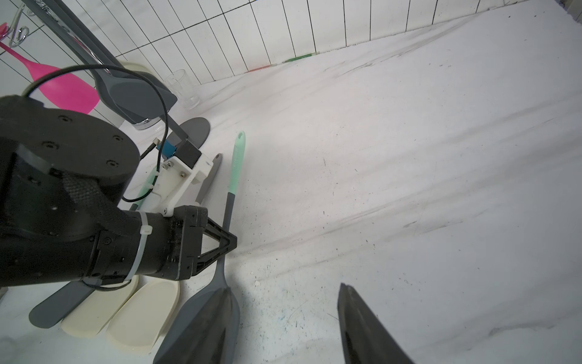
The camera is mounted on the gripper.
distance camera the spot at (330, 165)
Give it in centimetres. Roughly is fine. 33 cm
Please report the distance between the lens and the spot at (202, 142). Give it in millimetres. 478 mm
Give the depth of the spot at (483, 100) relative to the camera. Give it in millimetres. 305 mm
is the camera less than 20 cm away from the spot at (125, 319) no
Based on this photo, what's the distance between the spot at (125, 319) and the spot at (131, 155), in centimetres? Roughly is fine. 26 cm
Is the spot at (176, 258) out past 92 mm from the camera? yes
